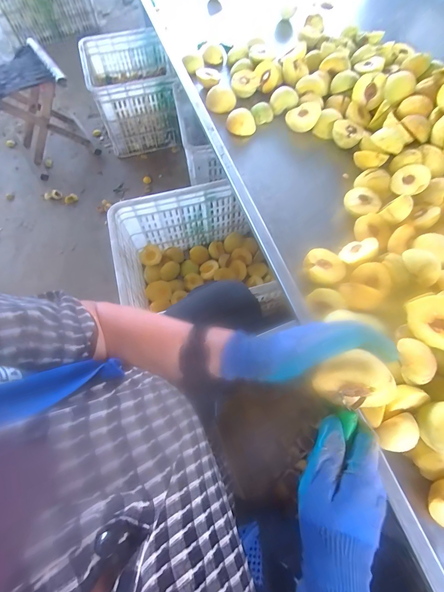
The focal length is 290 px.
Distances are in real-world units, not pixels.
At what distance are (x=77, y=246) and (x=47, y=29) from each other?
1.481 meters

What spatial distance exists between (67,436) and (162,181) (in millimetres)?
1188

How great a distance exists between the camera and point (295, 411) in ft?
1.766

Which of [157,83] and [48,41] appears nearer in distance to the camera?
[157,83]

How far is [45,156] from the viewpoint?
1.229 m

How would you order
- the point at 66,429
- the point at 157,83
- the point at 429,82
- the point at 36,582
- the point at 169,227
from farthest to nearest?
the point at 157,83 → the point at 169,227 → the point at 429,82 → the point at 66,429 → the point at 36,582

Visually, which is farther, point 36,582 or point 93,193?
point 93,193

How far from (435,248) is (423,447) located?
0.326 meters

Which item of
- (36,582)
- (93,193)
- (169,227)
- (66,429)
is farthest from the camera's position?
(93,193)

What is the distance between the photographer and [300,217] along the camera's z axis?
596 millimetres

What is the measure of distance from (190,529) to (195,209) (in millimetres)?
779

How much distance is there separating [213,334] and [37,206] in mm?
1157

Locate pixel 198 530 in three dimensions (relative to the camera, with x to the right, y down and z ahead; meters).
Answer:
(-0.019, 0.185, 0.226)

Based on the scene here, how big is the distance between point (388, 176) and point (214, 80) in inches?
20.03

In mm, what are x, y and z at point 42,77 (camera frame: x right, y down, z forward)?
(-631, -769, 1006)

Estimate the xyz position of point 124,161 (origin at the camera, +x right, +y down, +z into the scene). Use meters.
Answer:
(-0.425, -0.589, 1.252)

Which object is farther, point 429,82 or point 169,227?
point 169,227

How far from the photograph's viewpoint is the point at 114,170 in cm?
123.4

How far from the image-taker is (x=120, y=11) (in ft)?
6.212

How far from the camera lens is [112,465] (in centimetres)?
19.7

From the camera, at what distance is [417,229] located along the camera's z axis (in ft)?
1.758

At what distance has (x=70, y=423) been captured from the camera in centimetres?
18.5

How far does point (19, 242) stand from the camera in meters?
1.106
